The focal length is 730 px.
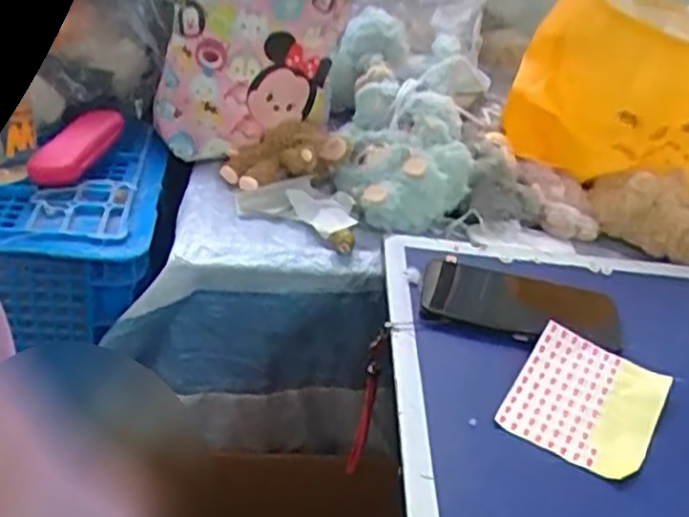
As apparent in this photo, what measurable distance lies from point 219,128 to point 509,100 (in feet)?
1.06

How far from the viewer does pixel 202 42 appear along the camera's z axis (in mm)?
741

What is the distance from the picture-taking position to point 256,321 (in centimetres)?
69.5

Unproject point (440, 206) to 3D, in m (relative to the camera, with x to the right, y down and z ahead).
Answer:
(0.098, -0.053, 0.749)

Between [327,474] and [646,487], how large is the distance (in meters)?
0.36

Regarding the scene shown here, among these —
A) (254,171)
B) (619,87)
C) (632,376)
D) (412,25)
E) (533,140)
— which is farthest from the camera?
(412,25)

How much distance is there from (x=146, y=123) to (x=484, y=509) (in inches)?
22.69

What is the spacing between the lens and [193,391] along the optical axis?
729 millimetres

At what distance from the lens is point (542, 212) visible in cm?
77.8

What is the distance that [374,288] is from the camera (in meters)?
0.69

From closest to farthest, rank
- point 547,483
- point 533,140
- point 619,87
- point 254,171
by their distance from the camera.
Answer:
1. point 547,483
2. point 619,87
3. point 254,171
4. point 533,140

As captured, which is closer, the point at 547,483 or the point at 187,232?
the point at 547,483

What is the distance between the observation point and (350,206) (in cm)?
74.4

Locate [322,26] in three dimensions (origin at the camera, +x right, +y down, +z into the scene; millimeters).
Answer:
(-23, -236, 746)

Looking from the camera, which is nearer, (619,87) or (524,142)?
(619,87)

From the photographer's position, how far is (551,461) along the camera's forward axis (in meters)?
0.50

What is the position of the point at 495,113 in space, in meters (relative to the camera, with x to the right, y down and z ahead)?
(0.174, -0.167, 0.847)

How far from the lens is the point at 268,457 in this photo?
770 mm

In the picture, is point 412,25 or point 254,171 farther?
point 412,25

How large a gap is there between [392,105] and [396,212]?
0.586 ft

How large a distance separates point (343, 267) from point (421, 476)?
25.9 cm

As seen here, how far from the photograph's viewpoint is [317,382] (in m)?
0.74

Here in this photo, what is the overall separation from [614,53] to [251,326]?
16.11 inches
